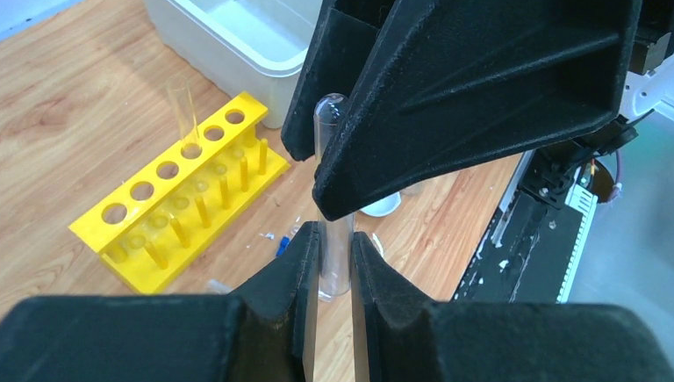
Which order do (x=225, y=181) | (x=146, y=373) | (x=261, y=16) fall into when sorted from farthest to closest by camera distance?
1. (x=261, y=16)
2. (x=225, y=181)
3. (x=146, y=373)

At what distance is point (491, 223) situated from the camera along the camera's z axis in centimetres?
53.0

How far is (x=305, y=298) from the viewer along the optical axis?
84mm

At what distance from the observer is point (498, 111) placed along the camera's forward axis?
102 millimetres

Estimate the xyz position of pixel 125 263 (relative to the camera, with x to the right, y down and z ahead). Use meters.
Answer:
(-0.229, 0.078, 0.407)

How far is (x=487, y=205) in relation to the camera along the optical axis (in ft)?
1.779

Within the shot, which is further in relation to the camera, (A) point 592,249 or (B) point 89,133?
(A) point 592,249

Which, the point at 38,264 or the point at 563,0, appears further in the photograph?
the point at 38,264

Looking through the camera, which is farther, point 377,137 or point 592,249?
point 592,249

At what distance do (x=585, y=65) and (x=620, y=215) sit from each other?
2.015 feet

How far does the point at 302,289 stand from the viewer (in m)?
0.087

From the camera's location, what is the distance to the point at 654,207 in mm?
595

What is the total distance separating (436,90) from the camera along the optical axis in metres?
0.090

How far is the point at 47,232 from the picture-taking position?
1.375 feet

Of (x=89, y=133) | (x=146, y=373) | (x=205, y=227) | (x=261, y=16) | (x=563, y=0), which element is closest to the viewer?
(x=146, y=373)

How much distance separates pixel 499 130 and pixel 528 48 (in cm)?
2.2

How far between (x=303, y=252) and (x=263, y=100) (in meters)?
0.387

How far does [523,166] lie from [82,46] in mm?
687

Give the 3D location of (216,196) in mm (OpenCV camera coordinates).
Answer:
(-147, 6, 461)

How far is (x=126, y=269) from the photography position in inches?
15.93

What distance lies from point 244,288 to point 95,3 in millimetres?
696

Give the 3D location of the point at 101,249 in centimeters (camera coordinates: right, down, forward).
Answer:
(-21.0, 5.2, 33.6)

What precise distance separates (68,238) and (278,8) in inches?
17.53
